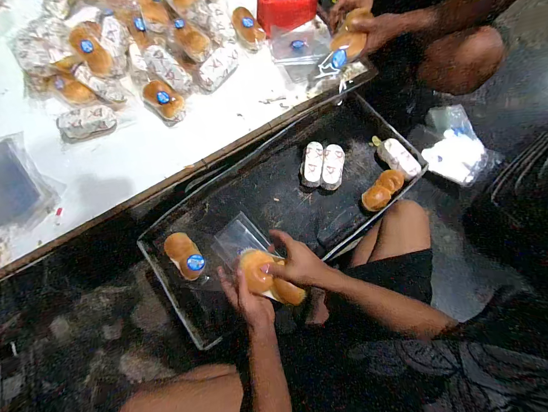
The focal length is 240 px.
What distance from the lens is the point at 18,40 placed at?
67.1 cm

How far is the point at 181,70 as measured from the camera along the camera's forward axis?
2.188 ft

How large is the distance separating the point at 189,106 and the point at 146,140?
155mm

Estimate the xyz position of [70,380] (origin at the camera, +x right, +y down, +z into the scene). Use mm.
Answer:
(-602, 515, 710)

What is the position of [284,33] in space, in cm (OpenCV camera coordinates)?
(3.3, -54.7, 76.4)

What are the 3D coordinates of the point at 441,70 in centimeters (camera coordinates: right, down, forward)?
(48.2, -38.8, 69.1)

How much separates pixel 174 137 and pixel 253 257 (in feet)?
1.485

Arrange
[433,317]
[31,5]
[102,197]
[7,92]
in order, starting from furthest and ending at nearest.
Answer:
[31,5], [7,92], [102,197], [433,317]

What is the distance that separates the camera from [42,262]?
60.1 cm

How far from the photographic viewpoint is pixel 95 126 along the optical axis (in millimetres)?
655

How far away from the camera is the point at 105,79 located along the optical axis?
2.207 ft

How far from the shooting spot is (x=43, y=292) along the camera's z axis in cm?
63.1

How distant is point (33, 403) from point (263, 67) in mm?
1165

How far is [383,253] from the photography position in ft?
1.947

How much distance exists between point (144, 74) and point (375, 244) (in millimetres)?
804

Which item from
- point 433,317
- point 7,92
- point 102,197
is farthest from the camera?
point 7,92

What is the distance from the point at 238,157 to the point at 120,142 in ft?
1.079

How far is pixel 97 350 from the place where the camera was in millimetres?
769

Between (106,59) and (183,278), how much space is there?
64.5 centimetres

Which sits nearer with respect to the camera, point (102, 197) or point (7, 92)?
point (102, 197)

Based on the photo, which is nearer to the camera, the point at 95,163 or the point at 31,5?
the point at 95,163

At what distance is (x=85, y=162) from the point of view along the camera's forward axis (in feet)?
2.144
